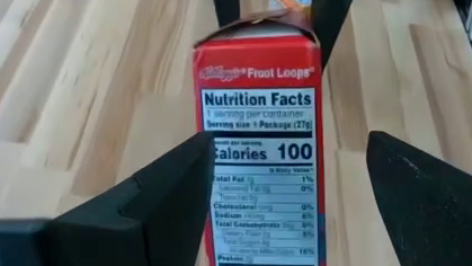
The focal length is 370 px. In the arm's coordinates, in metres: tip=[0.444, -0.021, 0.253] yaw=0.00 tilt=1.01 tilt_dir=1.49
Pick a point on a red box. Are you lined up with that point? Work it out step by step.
Red box: pixel (256, 60)
Going straight down, the gripper lands at: (294, 152)
Offset right in the image ≈ -0.014 m
Offset up in the image ≈ 0.022 m
Image right, in the arm's axes = (cos(yaw), sin(yaw)) = (cos(0.00), sin(0.00)) = (1.000, 0.000)
Image up, in the arm's axes = (-sin(yaw), cos(yaw)) = (0.000, 1.000)
Move = offset right × image right + offset up × image up = -0.014 × (1.000, 0.000) + 0.022 × (0.000, 1.000) = (-0.014, 0.022) m
Goal = tip + move = (0.444, -0.021) + (-0.014, 0.022) = (0.430, 0.001) m
Distance to move = √((-0.014)² + 0.022²) = 0.026 m
Lined up (within 0.02 m)? 0.026 ≥ 0.02, so no
